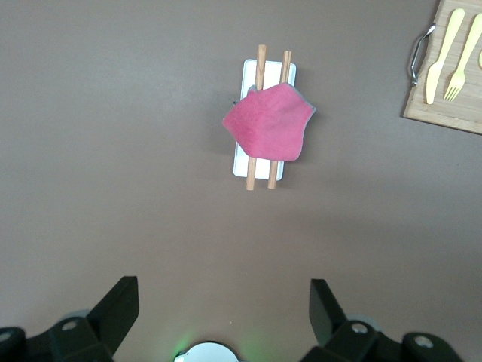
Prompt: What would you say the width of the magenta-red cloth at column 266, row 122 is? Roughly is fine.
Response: about 0.13 meters

